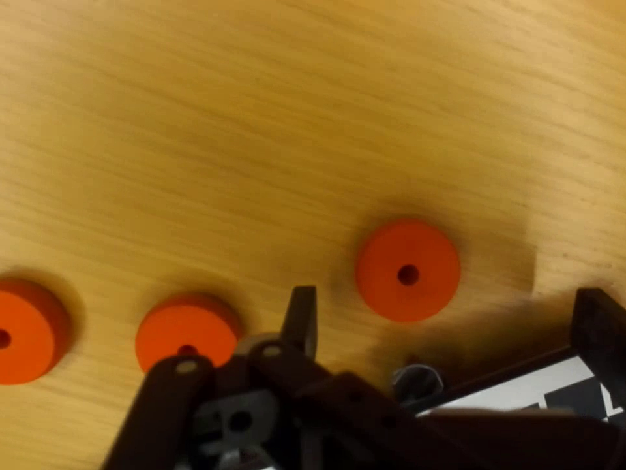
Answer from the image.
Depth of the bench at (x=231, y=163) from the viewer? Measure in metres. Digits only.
0.161

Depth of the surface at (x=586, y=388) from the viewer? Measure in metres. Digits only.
0.159

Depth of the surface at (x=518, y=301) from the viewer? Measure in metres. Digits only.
0.172

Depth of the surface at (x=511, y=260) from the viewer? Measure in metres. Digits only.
0.168

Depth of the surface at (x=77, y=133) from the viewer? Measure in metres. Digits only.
0.160

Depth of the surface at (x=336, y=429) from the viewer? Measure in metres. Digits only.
0.086

